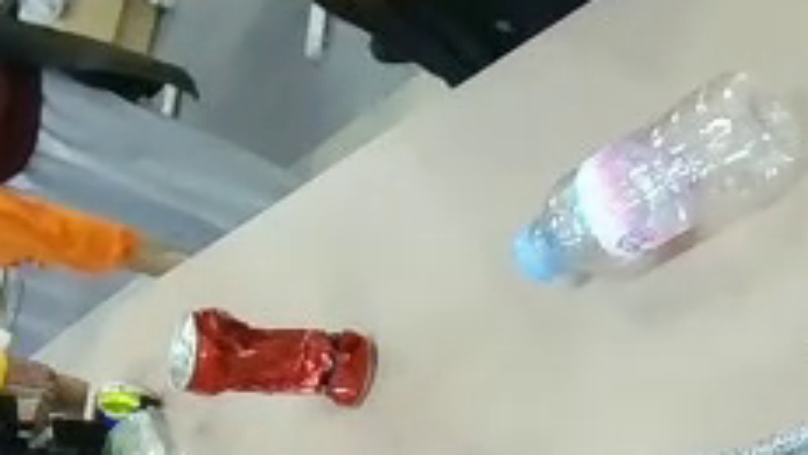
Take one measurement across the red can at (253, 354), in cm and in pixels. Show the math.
Physical size ≈ 13.3 cm
Edge pixels: (172, 349), (375, 363)
Size in pixels = sqrt((375 - 172)^2 + (363 - 349)^2) = 203 px
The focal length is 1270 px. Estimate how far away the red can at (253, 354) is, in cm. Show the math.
Depth = focal length * physical size / size in pixels = 1270 * 13.3 / 203 = 83.2 cm
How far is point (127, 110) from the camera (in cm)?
223.8
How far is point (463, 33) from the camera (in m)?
0.899
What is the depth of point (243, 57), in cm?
372.0
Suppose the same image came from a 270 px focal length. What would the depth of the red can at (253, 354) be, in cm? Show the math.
Depth = focal length * physical size / size in pixels = 270 * 13.3 / 203 = 17.7 cm
